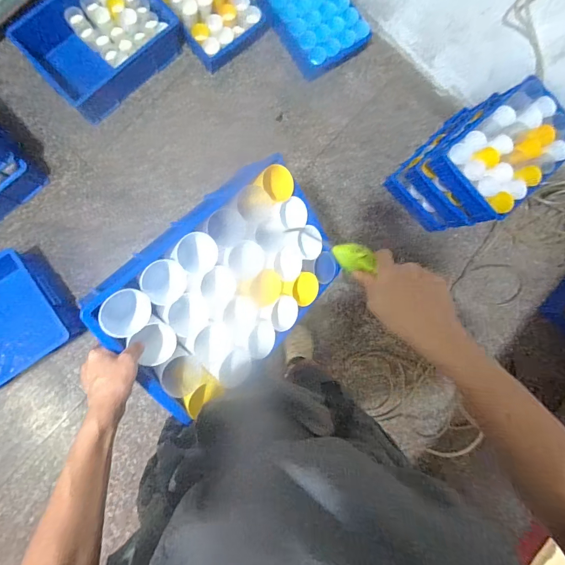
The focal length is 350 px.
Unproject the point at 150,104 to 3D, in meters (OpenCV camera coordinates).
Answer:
(-0.515, -0.698, 1.254)

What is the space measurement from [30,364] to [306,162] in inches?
47.20

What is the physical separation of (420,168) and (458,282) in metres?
0.456

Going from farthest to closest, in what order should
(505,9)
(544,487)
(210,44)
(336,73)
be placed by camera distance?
(336,73) → (210,44) → (505,9) → (544,487)

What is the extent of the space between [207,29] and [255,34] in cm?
21.0

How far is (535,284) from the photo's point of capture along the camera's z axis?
1445mm

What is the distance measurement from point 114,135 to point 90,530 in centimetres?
126.5

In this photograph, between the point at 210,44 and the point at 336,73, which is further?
the point at 336,73

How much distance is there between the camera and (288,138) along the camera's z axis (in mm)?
1297

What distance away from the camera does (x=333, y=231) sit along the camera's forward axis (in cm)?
134.9

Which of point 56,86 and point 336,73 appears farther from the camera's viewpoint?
point 336,73

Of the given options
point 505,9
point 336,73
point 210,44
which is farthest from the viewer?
point 336,73

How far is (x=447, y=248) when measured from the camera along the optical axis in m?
1.337

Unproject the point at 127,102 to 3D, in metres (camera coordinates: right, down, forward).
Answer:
(-0.599, -0.699, 1.235)

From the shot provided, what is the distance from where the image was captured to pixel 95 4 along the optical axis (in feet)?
3.757

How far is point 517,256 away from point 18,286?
1.787m

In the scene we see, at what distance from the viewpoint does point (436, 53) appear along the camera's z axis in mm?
1300

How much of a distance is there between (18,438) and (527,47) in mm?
2064

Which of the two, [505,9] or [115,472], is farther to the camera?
[115,472]

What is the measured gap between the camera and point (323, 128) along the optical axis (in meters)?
1.332

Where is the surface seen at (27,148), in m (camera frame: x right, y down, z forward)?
(-0.925, -0.490, 1.139)

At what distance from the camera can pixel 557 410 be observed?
1.425 metres

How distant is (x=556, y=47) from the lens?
103.7 cm
